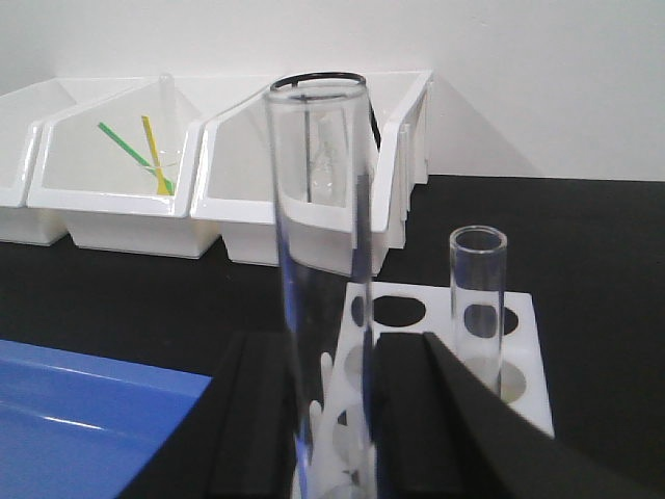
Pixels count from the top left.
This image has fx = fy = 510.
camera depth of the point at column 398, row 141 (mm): 359
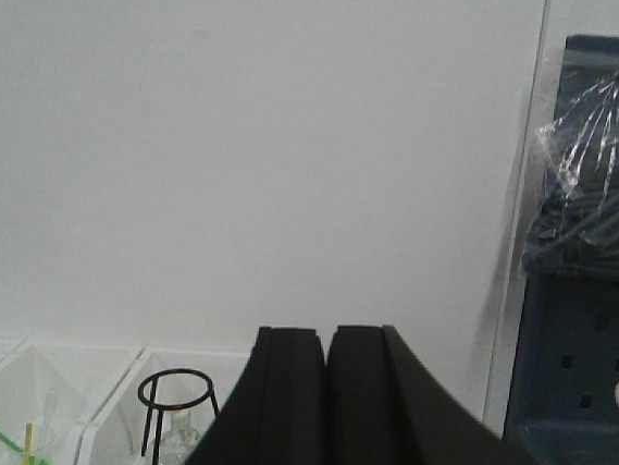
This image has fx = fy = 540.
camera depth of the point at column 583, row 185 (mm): 581
